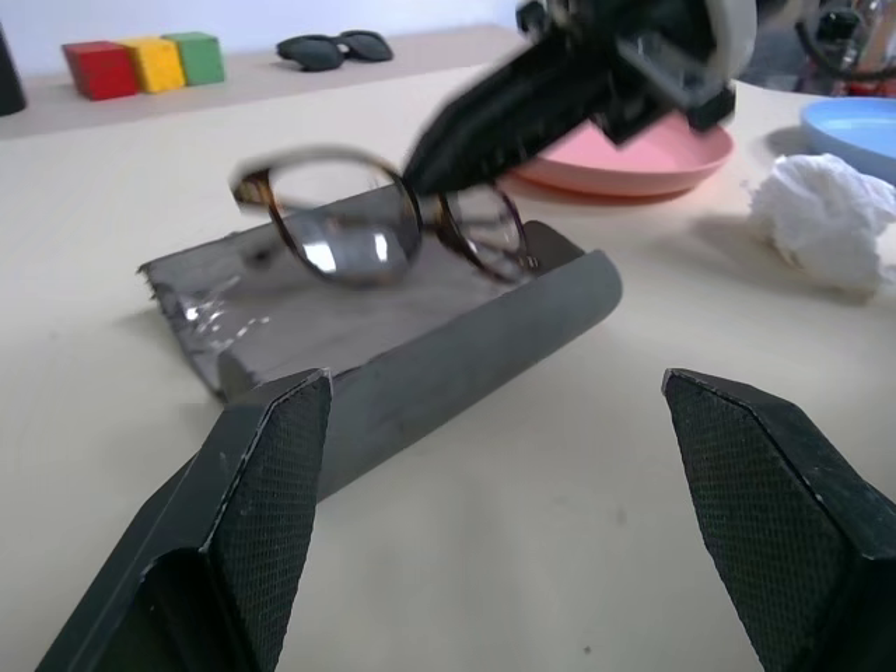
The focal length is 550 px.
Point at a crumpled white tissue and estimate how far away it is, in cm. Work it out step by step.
Pixel: (826, 210)
Opposite edges: (823, 156), (823, 284)
Size in the image = 284 - 156 = 128 px
True size ~ 6.7 cm
Distance from the camera = focal length * true size / size in the image = 550 * 6.7 / 128 = 28.8 cm
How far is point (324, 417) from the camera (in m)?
0.099
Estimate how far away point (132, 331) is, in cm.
21.8
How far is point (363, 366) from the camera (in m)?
0.162
